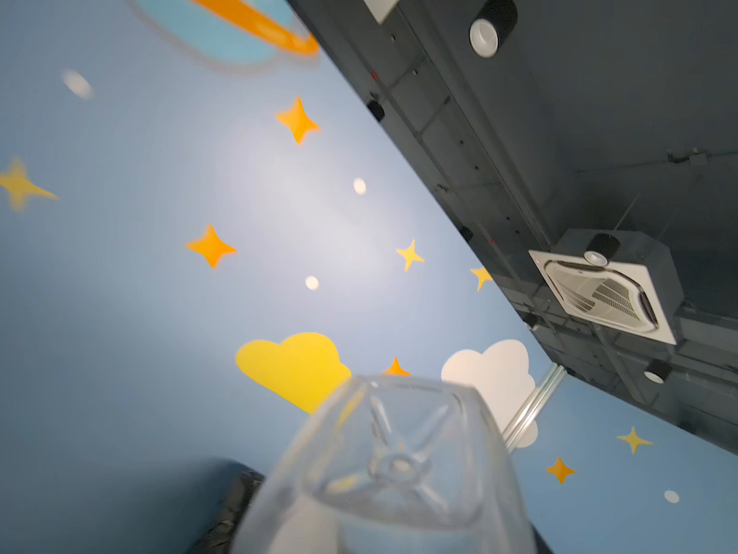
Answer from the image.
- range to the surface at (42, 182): 373 mm.
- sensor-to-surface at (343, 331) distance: 544 mm.
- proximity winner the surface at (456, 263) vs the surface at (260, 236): The surface at (260, 236).
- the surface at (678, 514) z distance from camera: 506 mm.
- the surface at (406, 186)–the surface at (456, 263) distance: 176 mm.
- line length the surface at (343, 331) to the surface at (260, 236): 200 mm.
